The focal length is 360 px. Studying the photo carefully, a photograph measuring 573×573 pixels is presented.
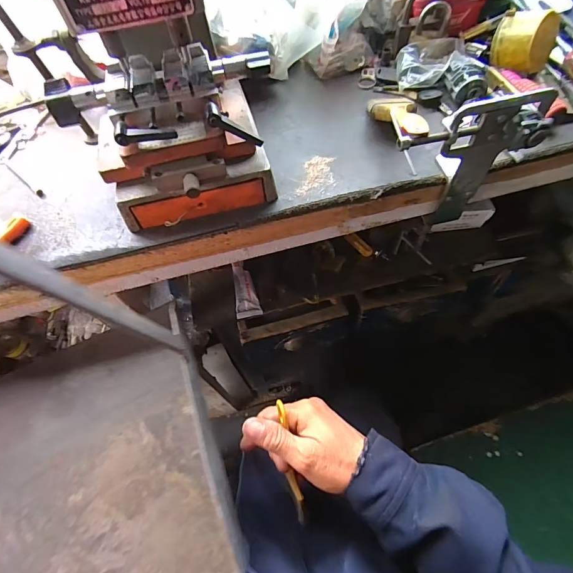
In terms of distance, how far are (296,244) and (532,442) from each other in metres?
0.572

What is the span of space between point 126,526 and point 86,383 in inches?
6.24

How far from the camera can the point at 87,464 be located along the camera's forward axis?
38.1cm

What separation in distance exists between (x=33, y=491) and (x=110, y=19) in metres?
0.437

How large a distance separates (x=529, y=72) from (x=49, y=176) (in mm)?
593

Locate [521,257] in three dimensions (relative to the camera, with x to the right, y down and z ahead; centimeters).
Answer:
(42.8, -5.3, 66.0)

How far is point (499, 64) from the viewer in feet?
1.439

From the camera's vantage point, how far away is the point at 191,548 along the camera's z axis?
348 millimetres

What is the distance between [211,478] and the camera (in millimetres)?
301

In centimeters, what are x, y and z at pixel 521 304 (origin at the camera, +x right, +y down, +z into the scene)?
(61.9, 4.8, 95.3)

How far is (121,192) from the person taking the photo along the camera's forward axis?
0.354m

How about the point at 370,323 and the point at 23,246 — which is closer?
the point at 23,246

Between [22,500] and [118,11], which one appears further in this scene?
[22,500]

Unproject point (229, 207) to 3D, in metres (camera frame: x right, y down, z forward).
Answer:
(-0.060, -0.084, 0.386)

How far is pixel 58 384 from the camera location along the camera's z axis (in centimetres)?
42.0

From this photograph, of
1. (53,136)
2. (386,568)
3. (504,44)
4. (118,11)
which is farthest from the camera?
(53,136)

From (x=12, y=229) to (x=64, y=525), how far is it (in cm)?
30.1

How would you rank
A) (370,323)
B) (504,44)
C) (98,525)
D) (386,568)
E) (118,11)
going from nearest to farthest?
(118,11) → (386,568) → (98,525) → (504,44) → (370,323)

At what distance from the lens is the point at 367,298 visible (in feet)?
2.192

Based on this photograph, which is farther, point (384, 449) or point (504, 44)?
point (504, 44)

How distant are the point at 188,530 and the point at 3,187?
43.4cm

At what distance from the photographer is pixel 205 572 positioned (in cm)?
33.8

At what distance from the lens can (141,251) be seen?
1.233 feet
